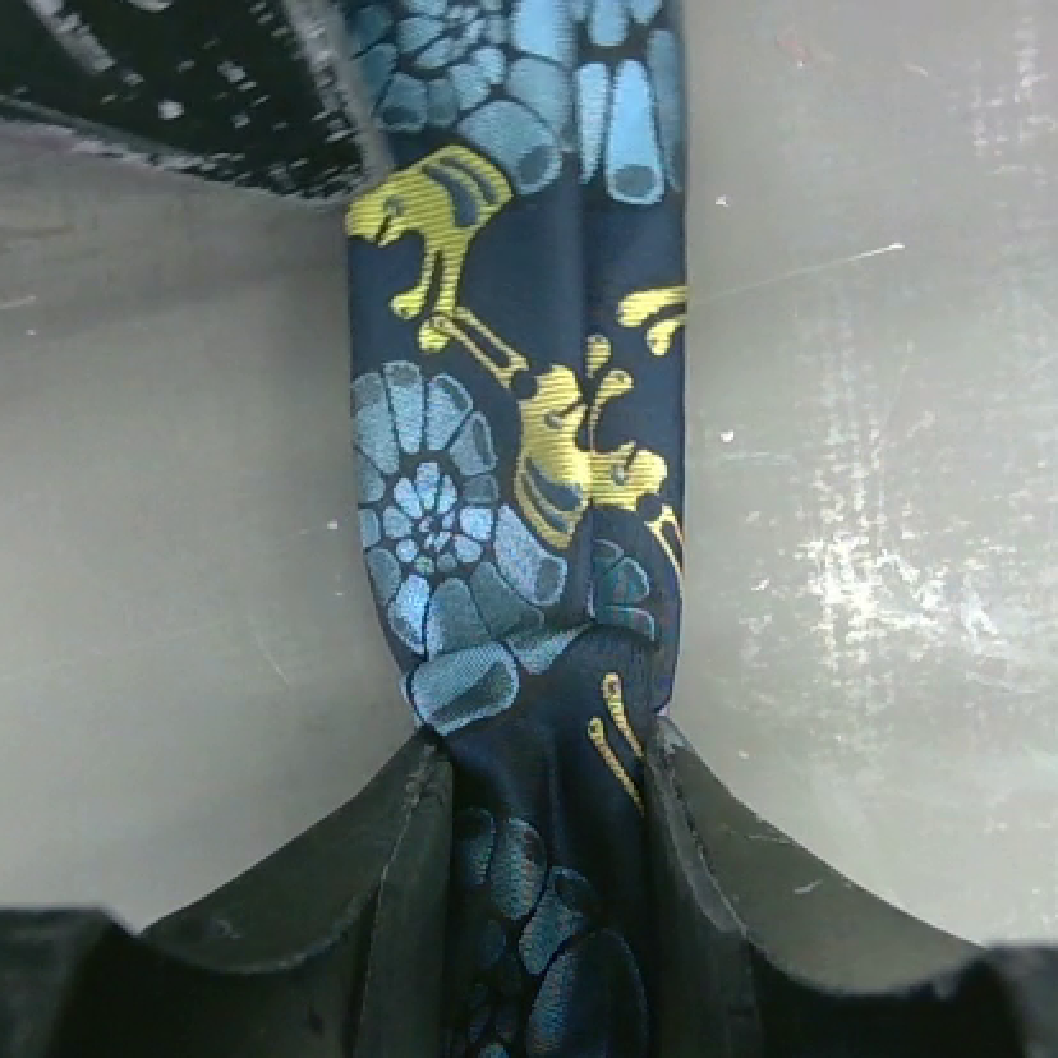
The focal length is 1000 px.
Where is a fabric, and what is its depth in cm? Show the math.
Position in the image: (517, 256)
Edges: (365, 560), (679, 556)
Apparent span = √((679 - 365)² + (560 - 556)²) = 314 px
Actual span ≈ 4.3 cm
Distance from the camera = focal length · actual span / apparent span = 1000 · 4.3 / 314 = 13.7 cm
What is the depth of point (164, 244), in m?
0.143
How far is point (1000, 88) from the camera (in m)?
0.133
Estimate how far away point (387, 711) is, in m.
0.153
